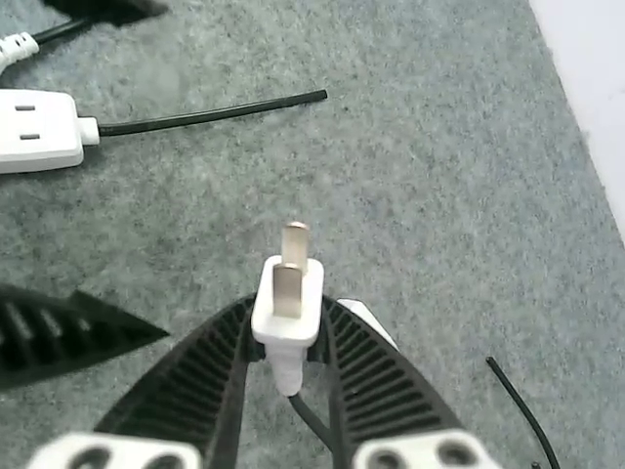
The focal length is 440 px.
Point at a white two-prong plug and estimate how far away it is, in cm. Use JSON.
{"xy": [285, 287], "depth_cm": 10.3}
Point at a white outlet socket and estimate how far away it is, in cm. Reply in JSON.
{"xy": [34, 128], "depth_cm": 17.9}
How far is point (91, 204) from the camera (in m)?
0.201
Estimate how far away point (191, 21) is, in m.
0.238
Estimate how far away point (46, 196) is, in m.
0.194
